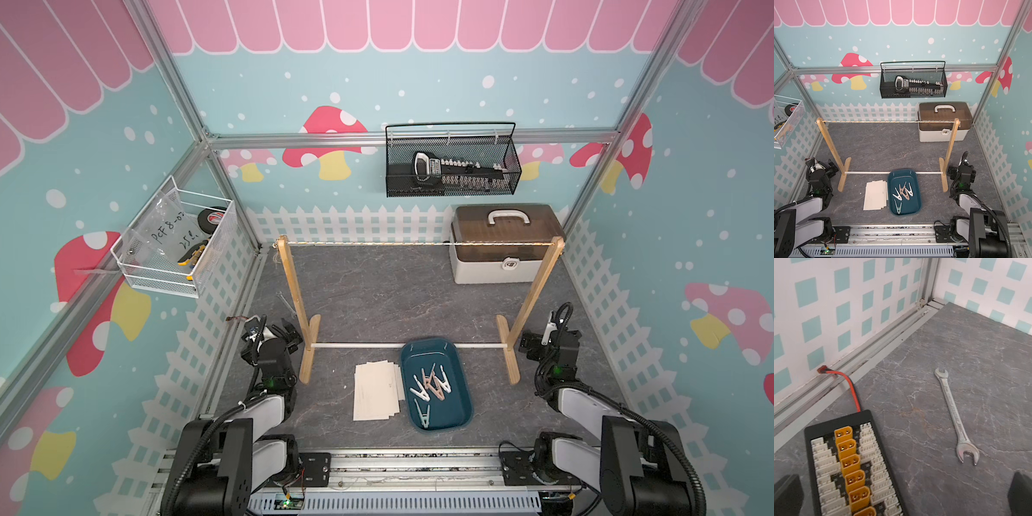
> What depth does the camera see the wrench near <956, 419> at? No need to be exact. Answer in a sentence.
The depth of the wrench near <956, 419> is 0.26 metres.
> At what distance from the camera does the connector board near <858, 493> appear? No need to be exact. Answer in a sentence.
In this image, the depth of the connector board near <858, 493> is roughly 0.18 metres.
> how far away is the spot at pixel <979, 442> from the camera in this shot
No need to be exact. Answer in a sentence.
The camera depth at the spot at pixel <979, 442> is 0.25 metres.
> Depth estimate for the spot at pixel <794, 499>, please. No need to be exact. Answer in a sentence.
In camera coordinates, the spot at pixel <794, 499> has a depth of 0.10 metres.
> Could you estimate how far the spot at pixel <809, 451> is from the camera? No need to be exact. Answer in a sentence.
The camera depth at the spot at pixel <809, 451> is 0.20 metres.
